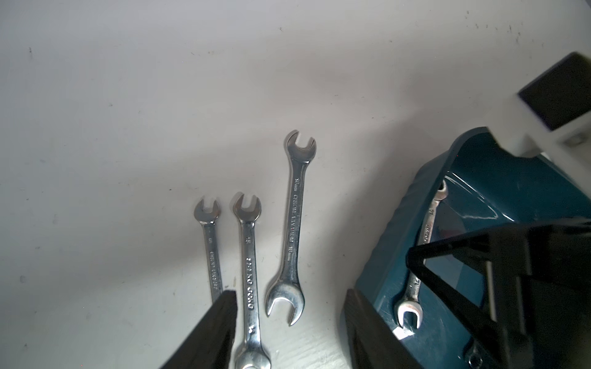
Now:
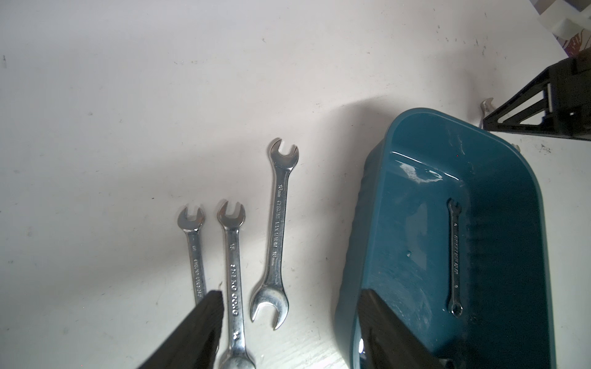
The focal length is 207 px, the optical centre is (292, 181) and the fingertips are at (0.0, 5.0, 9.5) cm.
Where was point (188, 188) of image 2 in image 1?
[204, 180]
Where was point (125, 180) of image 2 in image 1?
[142, 171]
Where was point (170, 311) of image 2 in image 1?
[187, 302]
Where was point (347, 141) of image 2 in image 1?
[367, 135]
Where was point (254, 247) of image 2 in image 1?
[270, 241]
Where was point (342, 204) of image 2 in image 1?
[361, 200]
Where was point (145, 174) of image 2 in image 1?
[162, 166]
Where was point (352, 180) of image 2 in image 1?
[372, 175]
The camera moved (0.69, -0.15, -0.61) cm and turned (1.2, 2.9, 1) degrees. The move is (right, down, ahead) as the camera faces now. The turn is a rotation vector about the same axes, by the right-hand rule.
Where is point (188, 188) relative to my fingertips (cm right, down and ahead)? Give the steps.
Match in image 1: (204, 180)
Lens distortion: small
With the camera's turn undone = (204, 180) rotated by (-1.2, -2.9, -1) degrees = (191, 186)
Shift in x = 191 − 188 = 3 px, too small to triangulate
Depth ≈ 20.7 cm
Right of the camera = (x − centre x) × depth / focal length = (188 − 292) × 20.7 / 207 = -10.4 cm
Down from the camera = (y − centre y) × depth / focal length = (188 − 181) × 20.7 / 207 = 0.7 cm
From the fingertips = (right, down, depth) − fingertips = (-10.4, 0.7, 20.7) − (0.0, 5.0, 9.5) = (-10.4, -4.3, 11.2) cm
Between the fingers? no
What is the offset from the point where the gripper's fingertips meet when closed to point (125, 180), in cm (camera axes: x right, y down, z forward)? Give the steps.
Match in image 1: (142, 171)
Lens distortion: small
With the camera's turn undone = (142, 171) rotated by (-1.2, -2.9, -1) degrees = (125, 178)
Shift in y = 178 − 180 = -2 px, too small to triangulate
Depth ≈ 19.9 cm
Right of the camera = (x − centre x) × depth / focal length = (125 − 292) × 19.9 / 207 = -16.1 cm
Down from the camera = (y − centre y) × depth / focal length = (180 − 181) × 19.9 / 207 = -0.1 cm
From the fingertips = (right, down, depth) − fingertips = (-16.1, -0.1, 19.9) − (0.0, 5.0, 9.5) = (-16.1, -5.1, 10.4) cm
Between the fingers? no
